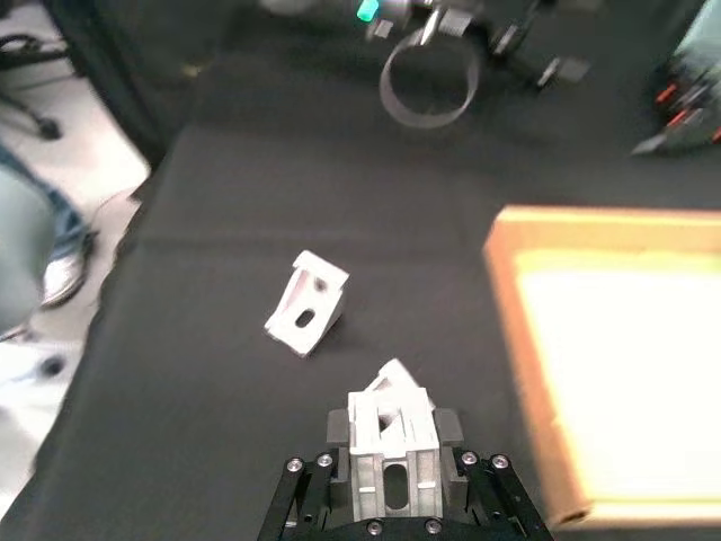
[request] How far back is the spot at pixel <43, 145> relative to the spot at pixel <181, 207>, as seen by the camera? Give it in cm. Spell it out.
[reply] one hundred seven centimetres
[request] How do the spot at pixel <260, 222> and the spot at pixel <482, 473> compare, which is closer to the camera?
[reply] the spot at pixel <482, 473>
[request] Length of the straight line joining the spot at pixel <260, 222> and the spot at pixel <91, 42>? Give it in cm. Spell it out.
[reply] eighty-five centimetres
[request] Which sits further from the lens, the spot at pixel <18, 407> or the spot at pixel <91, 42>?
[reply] the spot at pixel <91, 42>
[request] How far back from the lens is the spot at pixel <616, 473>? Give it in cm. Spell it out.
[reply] twenty-six centimetres
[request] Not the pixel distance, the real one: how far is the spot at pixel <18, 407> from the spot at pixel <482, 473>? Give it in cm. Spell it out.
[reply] seventy-five centimetres
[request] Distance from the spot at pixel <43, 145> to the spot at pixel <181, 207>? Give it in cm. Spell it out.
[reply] one hundred forty-four centimetres
